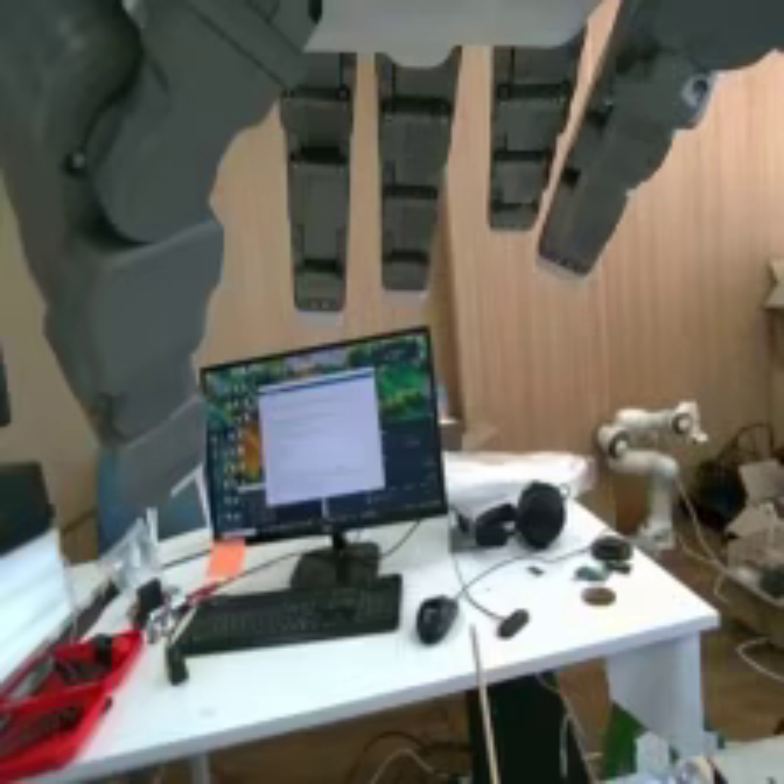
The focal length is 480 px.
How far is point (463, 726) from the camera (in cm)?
172.6
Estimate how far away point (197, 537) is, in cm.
141.7
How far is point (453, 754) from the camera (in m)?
1.626
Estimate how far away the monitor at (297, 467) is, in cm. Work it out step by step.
True span ~ 54.0 cm
Edges: (206, 483), (438, 444)
Apparent span = sqrt((438 - 206)**2 + (483 - 444)**2) = 235 px
Distance from the camera = focal length * true span / apparent span = 480 * 54.0 / 235 = 110.3 cm
